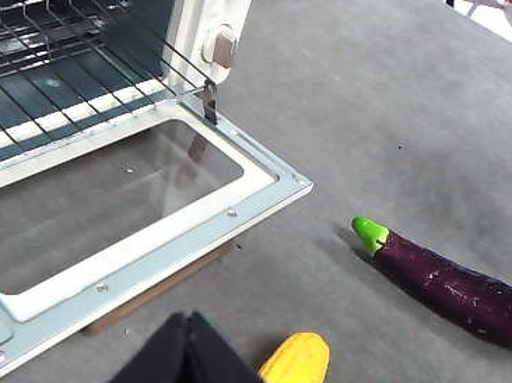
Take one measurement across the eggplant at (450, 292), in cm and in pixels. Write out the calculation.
Real size ≈ 4.0 cm
Endpoints: (440, 314), (462, 267)
Apparent size = √((462 − 440)² + (314 − 267)²) = 52 px
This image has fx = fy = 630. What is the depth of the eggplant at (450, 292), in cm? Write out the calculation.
Depth = focal length × real size ÷ apparent size = 630 × 4.0 ÷ 52 = 48.5 cm
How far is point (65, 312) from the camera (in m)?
0.38
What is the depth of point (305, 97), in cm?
68.5
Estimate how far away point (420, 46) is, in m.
0.82
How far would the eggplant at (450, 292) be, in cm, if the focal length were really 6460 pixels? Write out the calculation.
Depth = focal length × real size ÷ apparent size = 6460 × 4.0 ÷ 52 = 496.9 cm
